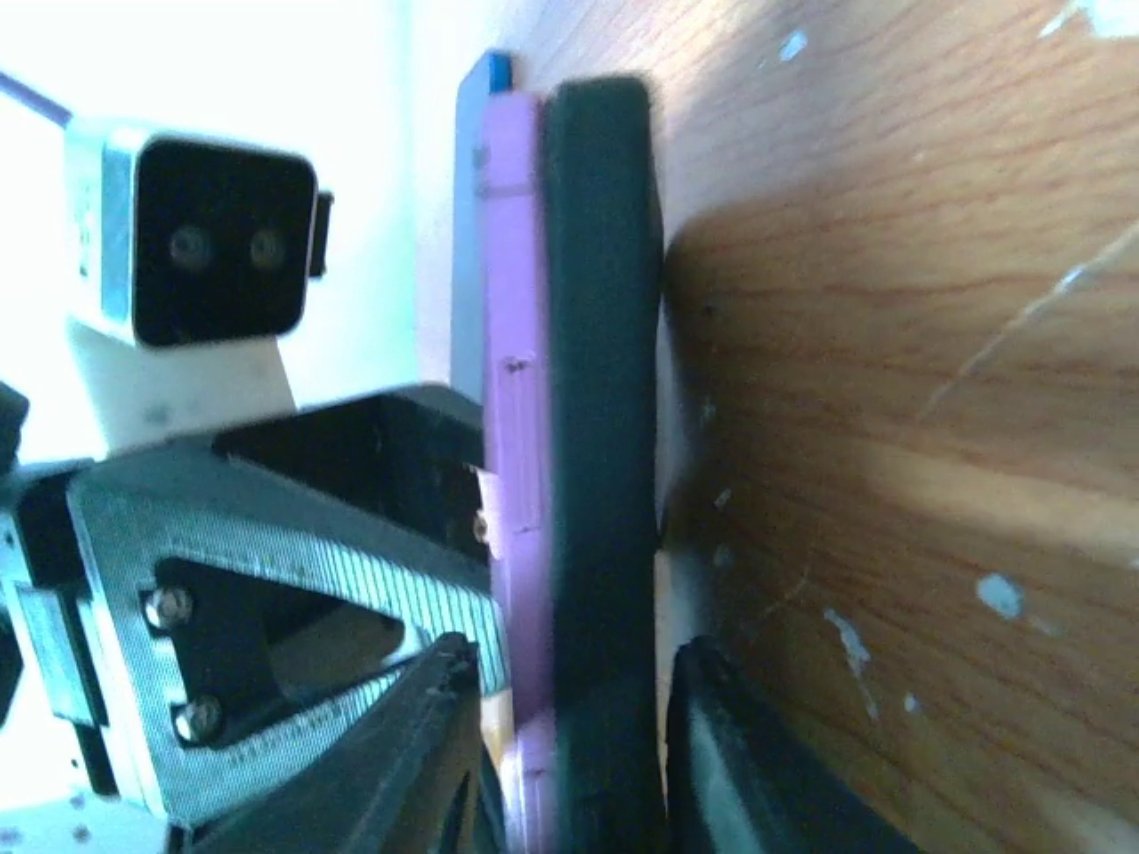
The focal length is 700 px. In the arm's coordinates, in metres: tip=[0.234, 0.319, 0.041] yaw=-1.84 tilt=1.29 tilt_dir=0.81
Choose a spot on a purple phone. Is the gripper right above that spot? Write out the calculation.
Purple phone: pixel (516, 404)
Spot straight below the gripper: (796, 634)
Offset right in the image ≈ 0.010 m (measured in the arm's xy plane; from this camera angle, the point appears left of the landing spot)
Offset up in the image ≈ 0.035 m
Image right, in the arm's axes = (cos(yaw), sin(yaw)) = (cos(-1.84), sin(-1.84)) = (-0.266, -0.964)
Image up, in the arm's axes = (-sin(yaw), cos(yaw)) = (0.964, -0.266)
Move = offset right × image right + offset up × image up = 0.010 × (-0.266, -0.964) + 0.035 × (0.964, -0.266) = (0.031, -0.019) m
Target = tip + move = (0.234, 0.319) + (0.031, -0.019) = (0.265, 0.300) m
Distance to move = √(0.031² + (-0.019)²) = 0.036 m
Lined up (within 0.02 m)? 0.036 ≥ 0.02, so no
